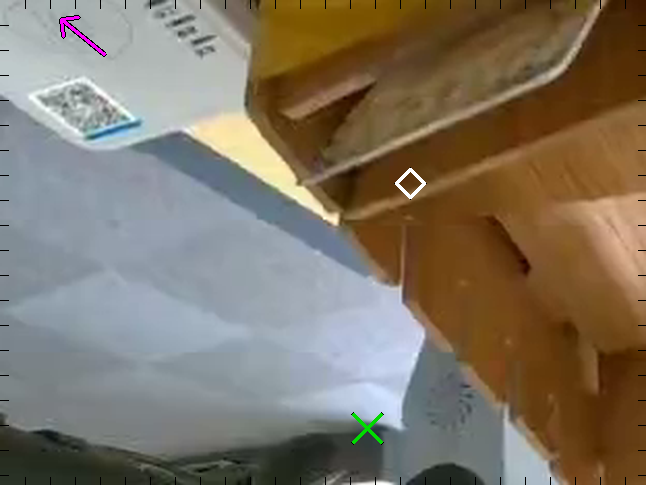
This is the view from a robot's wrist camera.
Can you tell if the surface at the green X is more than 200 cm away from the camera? yes
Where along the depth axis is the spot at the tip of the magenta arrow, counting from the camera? 24.5 cm or so.
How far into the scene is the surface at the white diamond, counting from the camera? Approximately 20.2 cm.
